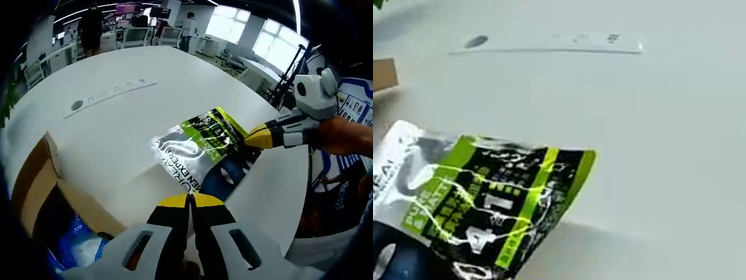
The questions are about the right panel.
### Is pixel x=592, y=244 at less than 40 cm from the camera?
yes

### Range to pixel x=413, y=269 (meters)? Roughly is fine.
Looks like 0.13 m.

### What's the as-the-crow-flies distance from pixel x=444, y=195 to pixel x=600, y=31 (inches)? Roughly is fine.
About 13 in apart.

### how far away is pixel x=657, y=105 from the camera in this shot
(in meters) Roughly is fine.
0.27 m or so.

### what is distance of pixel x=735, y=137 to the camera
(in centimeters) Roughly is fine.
Around 22 cm.

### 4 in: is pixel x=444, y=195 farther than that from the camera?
yes

